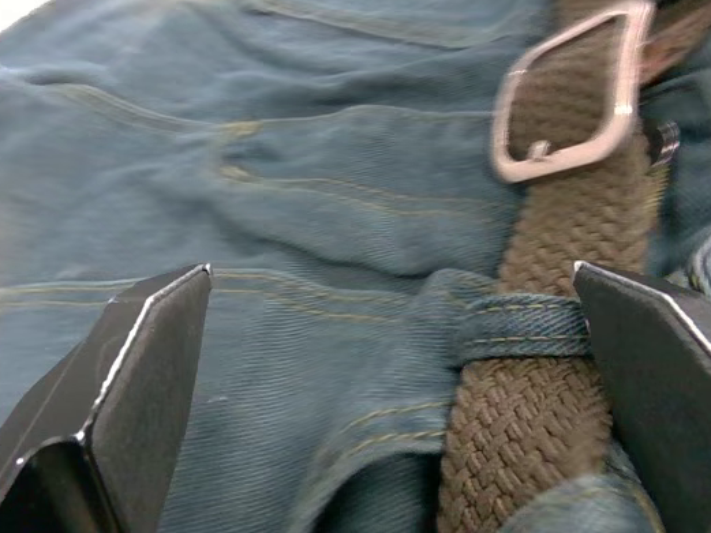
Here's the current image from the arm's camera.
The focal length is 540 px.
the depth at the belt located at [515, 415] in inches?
Around 3.7 inches
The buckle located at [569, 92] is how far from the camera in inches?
Around 5.5 inches
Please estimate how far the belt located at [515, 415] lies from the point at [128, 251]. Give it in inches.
Around 6.3 inches
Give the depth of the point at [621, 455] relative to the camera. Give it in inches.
Around 3.3 inches
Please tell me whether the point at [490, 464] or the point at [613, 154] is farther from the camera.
The point at [613, 154]
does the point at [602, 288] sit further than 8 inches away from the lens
No
